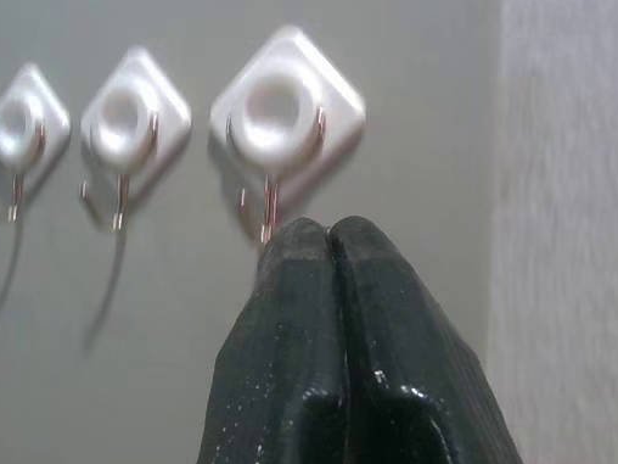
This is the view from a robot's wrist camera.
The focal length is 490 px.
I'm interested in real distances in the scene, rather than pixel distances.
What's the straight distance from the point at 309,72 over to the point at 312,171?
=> About 1.1 inches
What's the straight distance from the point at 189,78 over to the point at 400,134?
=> About 3.0 inches
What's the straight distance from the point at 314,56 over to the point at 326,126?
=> About 0.8 inches
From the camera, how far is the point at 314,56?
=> About 5.7 inches
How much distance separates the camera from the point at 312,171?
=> About 5.8 inches
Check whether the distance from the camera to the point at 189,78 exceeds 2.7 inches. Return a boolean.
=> True
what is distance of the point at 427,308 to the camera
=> About 2.7 inches
